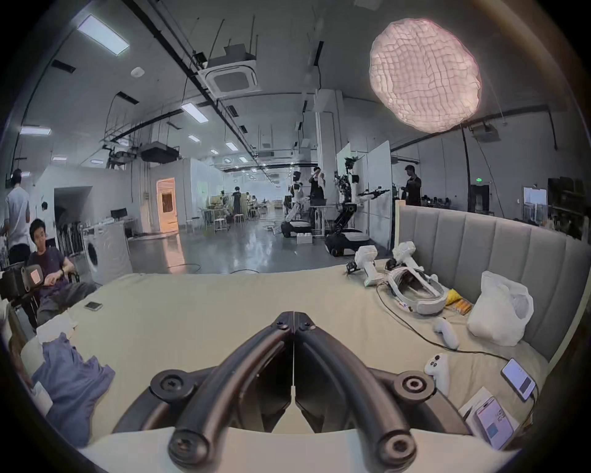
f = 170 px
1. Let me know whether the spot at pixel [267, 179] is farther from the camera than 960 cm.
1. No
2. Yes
1.
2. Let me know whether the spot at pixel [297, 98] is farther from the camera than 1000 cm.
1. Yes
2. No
2.
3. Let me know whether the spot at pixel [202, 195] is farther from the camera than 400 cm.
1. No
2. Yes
2.
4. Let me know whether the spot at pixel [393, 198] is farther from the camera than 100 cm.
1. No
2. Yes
2.
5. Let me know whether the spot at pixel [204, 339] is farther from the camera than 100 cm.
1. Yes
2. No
2.
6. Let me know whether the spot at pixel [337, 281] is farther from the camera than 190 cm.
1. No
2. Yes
1.
